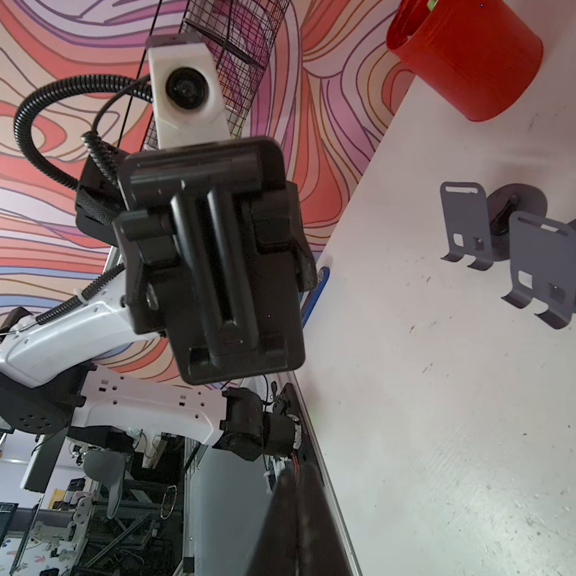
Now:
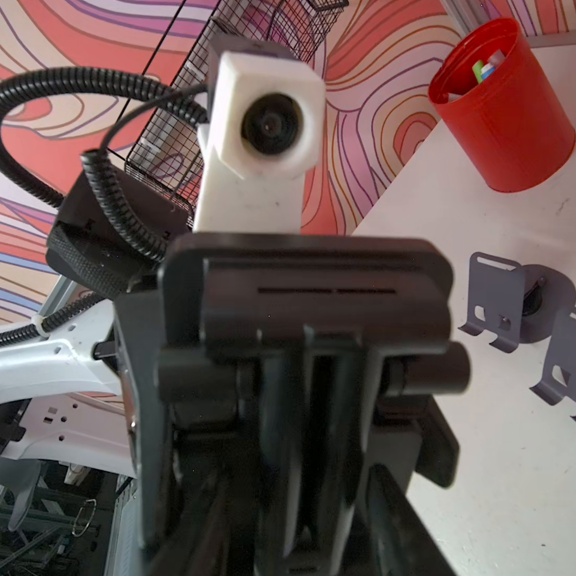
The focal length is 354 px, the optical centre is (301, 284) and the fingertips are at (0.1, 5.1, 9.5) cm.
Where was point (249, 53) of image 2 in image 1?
[164, 45]
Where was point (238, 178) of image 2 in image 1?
[174, 128]
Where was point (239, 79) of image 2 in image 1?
[155, 63]
